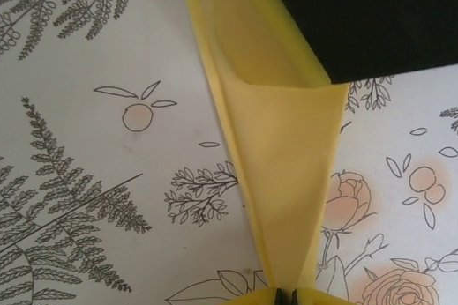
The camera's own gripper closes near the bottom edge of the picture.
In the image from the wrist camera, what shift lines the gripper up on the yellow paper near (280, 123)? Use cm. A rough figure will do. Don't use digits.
zero centimetres to the left, then four centimetres up
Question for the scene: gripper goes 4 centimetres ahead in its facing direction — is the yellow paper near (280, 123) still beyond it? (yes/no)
no
